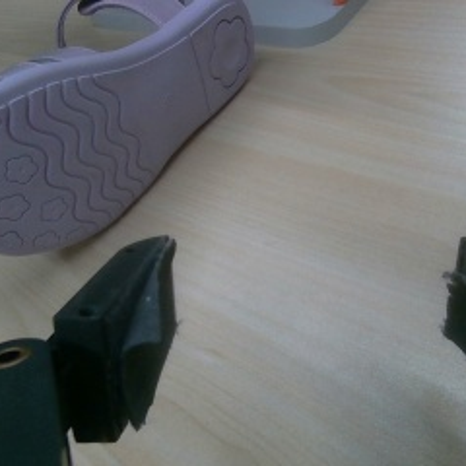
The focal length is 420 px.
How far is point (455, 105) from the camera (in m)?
0.196
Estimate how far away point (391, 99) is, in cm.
21.0
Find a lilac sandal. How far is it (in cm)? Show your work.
Pixel: (49, 144)
Endpoints: (43, 57), (148, 185)
Apparent size = sqrt((148 - 43)**2 + (185 - 57)**2) = 166 px
True size ~ 6.6 cm
Distance = focal length * true size / apparent size = 420 * 6.6 / 166 = 16.7 cm
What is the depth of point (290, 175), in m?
0.191
